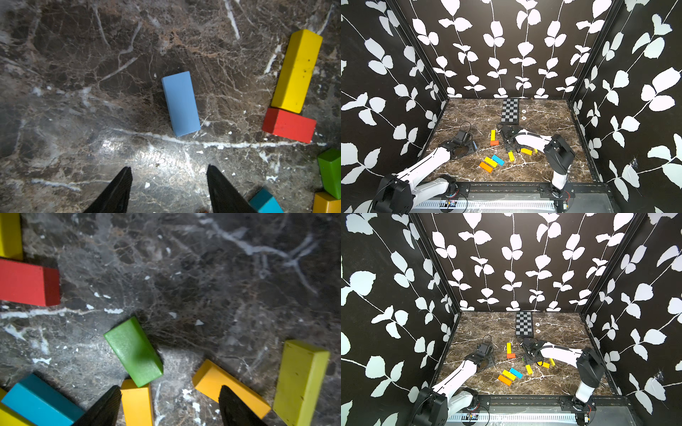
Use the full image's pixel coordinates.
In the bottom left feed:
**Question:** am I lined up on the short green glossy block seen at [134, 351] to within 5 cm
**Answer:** yes

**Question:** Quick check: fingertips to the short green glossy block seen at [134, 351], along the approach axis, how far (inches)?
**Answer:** 1.0

